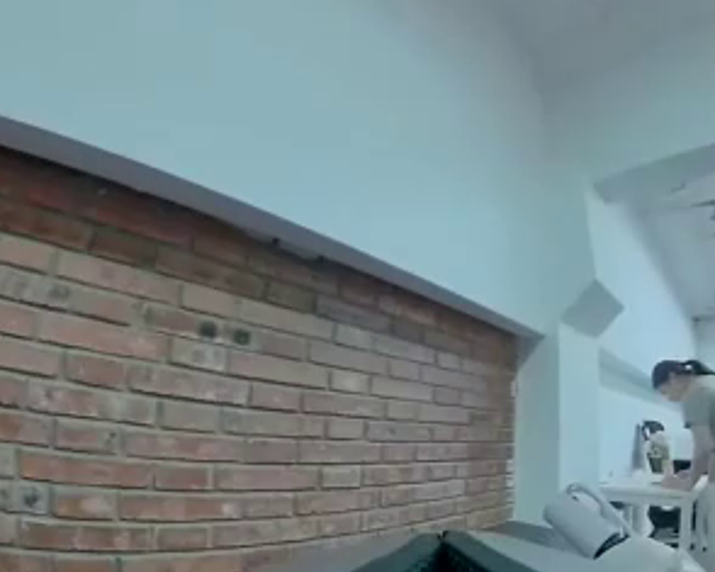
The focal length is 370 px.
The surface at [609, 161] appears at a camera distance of 1.408 m.
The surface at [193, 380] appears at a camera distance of 0.731 m.
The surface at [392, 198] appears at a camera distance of 0.965 m.
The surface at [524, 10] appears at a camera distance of 1.715 m.
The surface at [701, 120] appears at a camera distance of 1.078 m.
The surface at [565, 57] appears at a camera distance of 1.790 m.
